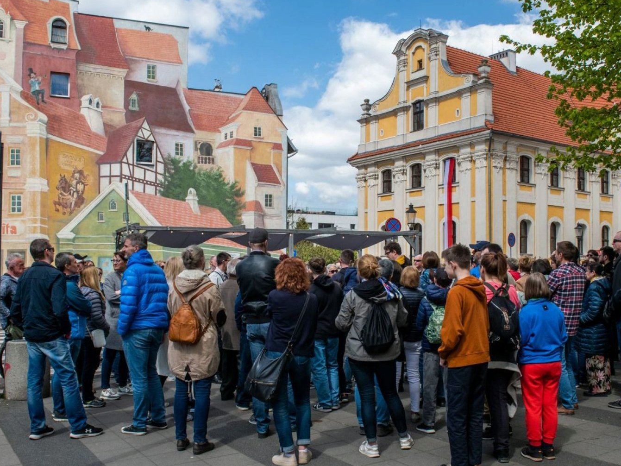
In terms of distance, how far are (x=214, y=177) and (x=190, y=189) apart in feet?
5.95

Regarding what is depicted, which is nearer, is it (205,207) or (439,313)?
(439,313)

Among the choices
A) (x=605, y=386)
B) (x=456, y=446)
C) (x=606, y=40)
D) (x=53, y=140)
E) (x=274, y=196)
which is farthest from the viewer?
(x=274, y=196)

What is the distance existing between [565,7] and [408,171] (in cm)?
2784

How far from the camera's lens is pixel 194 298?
19.9 feet

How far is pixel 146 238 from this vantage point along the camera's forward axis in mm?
6760

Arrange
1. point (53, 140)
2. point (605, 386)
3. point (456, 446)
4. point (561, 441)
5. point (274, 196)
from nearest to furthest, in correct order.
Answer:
point (456, 446) → point (561, 441) → point (605, 386) → point (53, 140) → point (274, 196)

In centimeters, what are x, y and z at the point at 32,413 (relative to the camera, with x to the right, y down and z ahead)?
(-279, 182, 642)

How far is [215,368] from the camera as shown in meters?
6.05

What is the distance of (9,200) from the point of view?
3371cm

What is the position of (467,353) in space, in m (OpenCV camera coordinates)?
(1.28, 0.99, 5.30)

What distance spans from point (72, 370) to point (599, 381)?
6.47 m

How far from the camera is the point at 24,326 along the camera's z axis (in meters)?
6.44

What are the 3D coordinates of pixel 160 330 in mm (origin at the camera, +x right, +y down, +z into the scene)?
(-1527, 992, 6526)

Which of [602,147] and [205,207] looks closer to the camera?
[602,147]

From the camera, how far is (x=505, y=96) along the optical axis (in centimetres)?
3956

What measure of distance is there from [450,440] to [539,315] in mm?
1419

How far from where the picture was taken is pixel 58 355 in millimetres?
6411

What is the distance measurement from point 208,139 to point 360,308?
115ft

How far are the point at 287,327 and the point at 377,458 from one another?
4.77 feet

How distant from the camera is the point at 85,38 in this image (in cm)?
3660

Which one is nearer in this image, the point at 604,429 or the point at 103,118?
the point at 604,429

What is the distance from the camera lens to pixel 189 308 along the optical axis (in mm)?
6001
